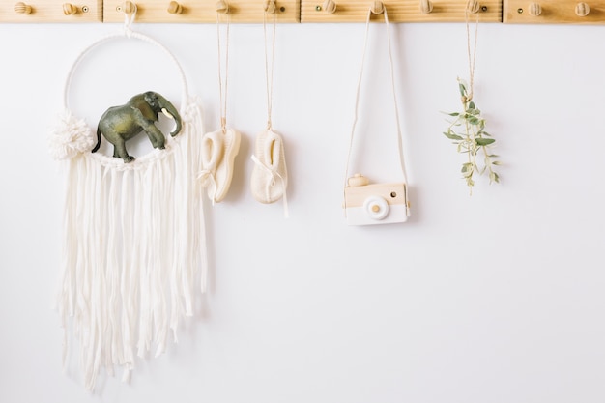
Question: How big is the wooden toy camera along its longest side?
Answer: 0.09m

Question: dist the wooden toy camera at pixel (374, 202) to the knitted baby shoe at pixel (269, 168)?
Answer: 0.16m

Question: Please tell me the depth of the elephant figurine as seen from the camera.
Answer: 1.39m

Question: Let me know the depth of the macrame hoop.
Answer: 1.43m

